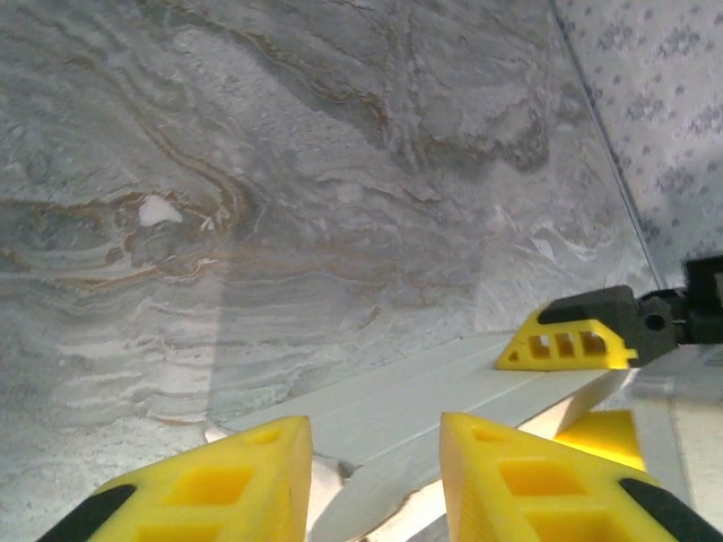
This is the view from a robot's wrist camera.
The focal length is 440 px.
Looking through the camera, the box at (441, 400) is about 7.1 in away.
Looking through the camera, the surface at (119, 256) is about 8.9 in away.
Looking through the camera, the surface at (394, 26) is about 16.0 in away.
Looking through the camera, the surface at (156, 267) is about 9.3 in away.
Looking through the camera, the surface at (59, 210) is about 8.5 in away.
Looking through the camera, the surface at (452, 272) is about 14.4 in away.
